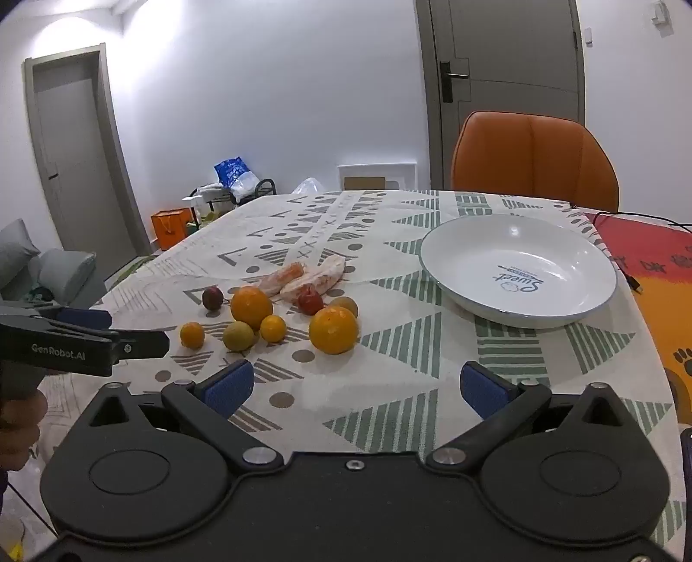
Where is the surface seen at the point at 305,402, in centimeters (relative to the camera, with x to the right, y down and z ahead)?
(-3.5, 8.3, 21.8)

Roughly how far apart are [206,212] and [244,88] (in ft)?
2.99

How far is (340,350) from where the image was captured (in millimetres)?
251

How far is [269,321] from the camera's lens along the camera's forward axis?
27.6cm

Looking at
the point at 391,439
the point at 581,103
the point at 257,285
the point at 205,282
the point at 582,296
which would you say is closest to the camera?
the point at 391,439

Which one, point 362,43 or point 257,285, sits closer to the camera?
point 257,285

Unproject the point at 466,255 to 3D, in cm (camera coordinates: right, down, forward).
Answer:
(12.6, -3.4, 35.0)

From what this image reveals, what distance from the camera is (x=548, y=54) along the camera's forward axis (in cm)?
112.3

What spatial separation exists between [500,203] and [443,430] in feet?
1.46

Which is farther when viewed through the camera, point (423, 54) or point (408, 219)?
point (423, 54)

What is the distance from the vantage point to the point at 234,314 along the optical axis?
28.5 centimetres

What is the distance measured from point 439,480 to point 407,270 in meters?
0.31

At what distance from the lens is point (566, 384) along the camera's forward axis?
0.20m

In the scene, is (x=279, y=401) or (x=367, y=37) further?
(x=367, y=37)

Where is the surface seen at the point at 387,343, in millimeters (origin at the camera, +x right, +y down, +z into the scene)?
(27, 47, 262)

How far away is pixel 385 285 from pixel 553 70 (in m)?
1.72

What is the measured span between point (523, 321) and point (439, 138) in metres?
1.63

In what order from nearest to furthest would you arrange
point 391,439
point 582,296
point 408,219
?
point 391,439 < point 582,296 < point 408,219

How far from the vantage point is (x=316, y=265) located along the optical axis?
39.2cm

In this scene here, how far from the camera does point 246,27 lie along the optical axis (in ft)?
4.76

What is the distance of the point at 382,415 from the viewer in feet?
0.66

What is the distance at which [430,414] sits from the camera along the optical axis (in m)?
0.20

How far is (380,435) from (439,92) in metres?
1.74
